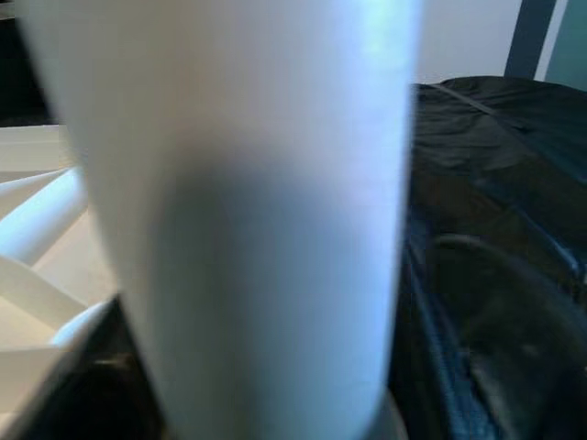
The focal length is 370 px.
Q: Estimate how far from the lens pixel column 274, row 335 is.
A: 6.5 centimeters
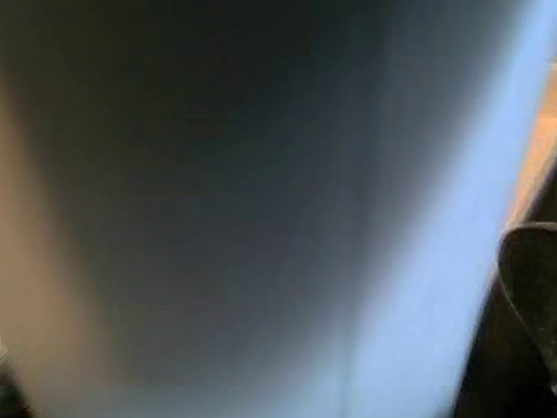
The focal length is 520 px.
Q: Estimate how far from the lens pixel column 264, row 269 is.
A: 5.2 centimeters
